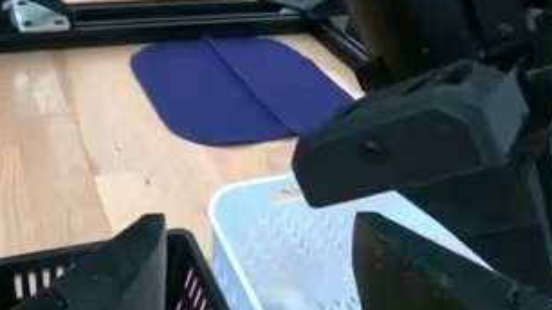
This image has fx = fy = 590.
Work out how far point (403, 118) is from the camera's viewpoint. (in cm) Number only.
14.5
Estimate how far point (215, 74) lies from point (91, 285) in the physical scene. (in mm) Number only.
507
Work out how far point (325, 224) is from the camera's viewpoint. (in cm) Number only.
34.1
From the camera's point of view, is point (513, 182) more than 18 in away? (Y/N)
N
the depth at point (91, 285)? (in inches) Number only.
2.8
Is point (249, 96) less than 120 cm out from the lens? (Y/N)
Y
